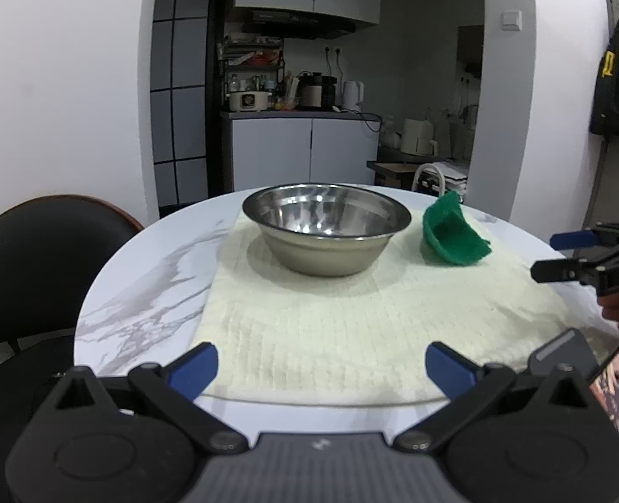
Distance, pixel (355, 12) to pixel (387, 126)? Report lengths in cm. 95cm
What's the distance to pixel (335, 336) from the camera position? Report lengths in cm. 20cm
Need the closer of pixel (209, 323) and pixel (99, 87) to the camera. pixel (209, 323)
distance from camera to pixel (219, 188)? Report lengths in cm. 228cm
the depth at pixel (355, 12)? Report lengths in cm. 160cm
